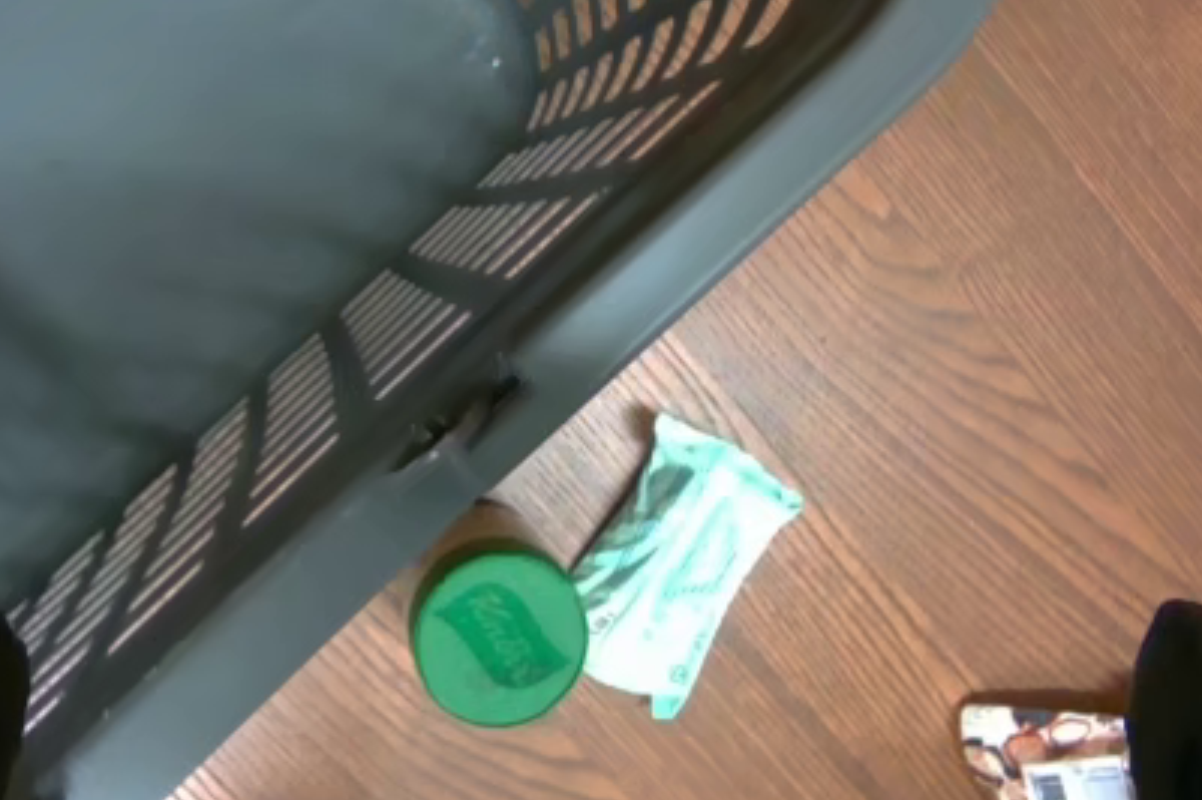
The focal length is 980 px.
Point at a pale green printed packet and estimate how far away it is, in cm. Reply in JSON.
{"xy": [671, 557], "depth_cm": 43.0}
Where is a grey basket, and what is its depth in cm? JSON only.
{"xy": [196, 118], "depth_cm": 40.8}
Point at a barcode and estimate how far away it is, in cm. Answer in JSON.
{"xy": [1053, 795], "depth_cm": 47.4}
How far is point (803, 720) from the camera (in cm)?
47.4
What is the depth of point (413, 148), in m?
0.423
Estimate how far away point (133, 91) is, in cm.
40.2
